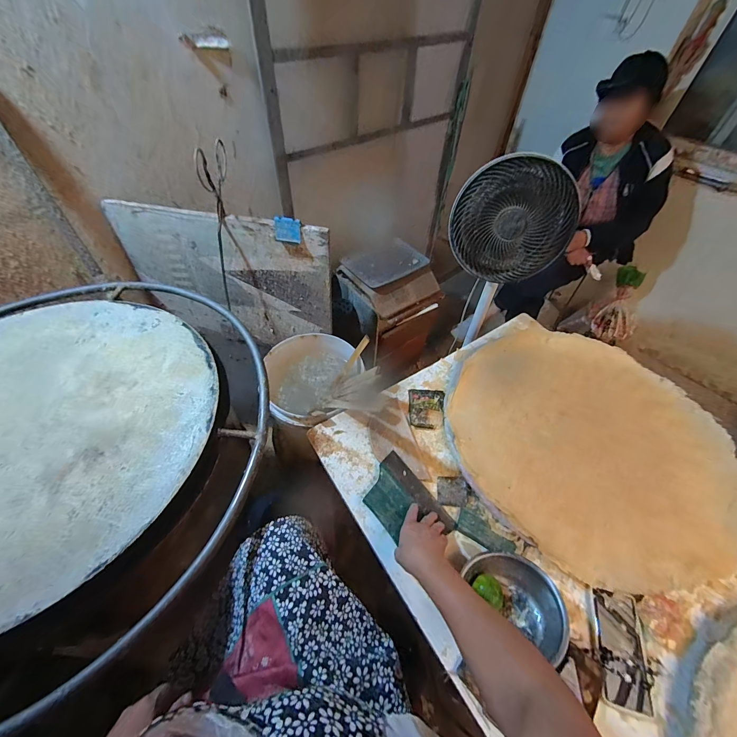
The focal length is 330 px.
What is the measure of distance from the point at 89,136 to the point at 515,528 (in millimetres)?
1288

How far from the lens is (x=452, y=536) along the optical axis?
658 millimetres

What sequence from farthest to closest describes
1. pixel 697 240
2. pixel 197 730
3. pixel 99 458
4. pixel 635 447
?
pixel 697 240 > pixel 635 447 > pixel 99 458 > pixel 197 730

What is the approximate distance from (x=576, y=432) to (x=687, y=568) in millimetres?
292

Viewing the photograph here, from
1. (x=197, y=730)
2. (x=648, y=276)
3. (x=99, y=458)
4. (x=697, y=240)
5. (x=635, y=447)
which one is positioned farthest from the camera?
(x=648, y=276)

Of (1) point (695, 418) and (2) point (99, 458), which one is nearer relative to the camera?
(2) point (99, 458)

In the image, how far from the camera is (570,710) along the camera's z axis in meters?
0.305

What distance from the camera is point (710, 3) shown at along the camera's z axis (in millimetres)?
1203

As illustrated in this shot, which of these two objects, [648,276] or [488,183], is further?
[648,276]

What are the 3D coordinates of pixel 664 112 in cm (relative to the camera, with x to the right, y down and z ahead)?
(128.1, -110.9, 142.7)

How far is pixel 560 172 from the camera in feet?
2.356

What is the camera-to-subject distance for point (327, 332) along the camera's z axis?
1058 millimetres

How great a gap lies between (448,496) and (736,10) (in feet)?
6.535

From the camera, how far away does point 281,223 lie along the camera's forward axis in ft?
2.706

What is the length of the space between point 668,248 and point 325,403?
1.867 meters

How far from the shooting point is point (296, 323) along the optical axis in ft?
3.520

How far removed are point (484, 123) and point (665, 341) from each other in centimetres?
152.2

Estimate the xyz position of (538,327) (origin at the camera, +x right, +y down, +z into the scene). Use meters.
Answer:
(0.501, -0.121, 0.971)

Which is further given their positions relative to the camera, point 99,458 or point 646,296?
point 646,296

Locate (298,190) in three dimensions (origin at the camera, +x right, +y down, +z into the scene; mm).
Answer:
(-244, -625, 1159)

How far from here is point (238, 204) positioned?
3.707ft

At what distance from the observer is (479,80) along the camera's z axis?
1704mm

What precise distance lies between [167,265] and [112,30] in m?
0.503
